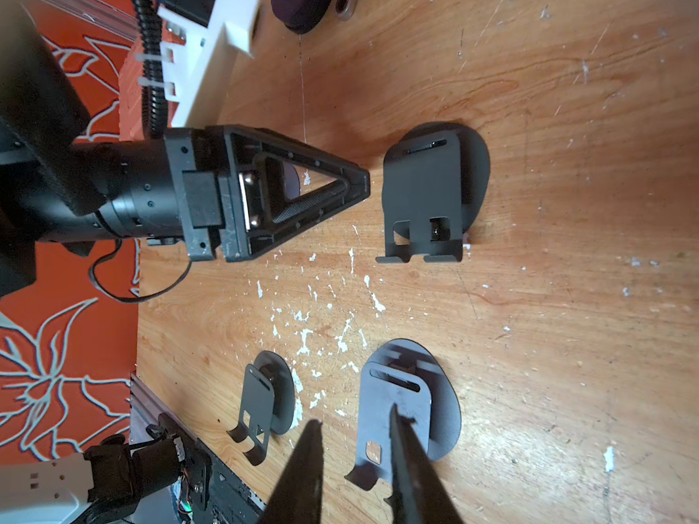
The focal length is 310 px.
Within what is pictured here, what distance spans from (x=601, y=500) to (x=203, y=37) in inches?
12.40

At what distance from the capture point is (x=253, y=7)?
168mm

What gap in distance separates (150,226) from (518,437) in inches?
10.03

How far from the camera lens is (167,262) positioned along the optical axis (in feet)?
1.921

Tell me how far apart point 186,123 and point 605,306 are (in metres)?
0.247

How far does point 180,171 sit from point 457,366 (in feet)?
0.672

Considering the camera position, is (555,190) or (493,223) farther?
(493,223)

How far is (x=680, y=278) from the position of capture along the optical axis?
0.143 metres

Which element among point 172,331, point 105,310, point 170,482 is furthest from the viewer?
point 105,310

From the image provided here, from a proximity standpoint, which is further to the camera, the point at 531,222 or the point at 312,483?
the point at 531,222

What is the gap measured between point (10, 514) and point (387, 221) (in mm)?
501

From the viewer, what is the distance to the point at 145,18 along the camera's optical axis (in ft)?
0.565

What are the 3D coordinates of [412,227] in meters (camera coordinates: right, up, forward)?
(0.045, 0.023, 0.221)

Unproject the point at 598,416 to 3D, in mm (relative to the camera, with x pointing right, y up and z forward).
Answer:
(132, -76, 163)

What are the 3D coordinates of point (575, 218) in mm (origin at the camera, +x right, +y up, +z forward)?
(126, 23, 170)

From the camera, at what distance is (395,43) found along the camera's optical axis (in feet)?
0.826

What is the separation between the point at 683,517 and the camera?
14.2 centimetres

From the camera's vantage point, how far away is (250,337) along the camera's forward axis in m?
0.393

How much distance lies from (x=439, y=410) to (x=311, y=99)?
0.958 feet

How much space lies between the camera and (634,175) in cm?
15.4

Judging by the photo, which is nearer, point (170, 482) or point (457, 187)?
point (457, 187)

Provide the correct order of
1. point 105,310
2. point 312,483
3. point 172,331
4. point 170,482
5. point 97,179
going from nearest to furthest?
point 312,483 < point 97,179 < point 170,482 < point 172,331 < point 105,310

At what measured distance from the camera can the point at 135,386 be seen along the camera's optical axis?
27.92 inches
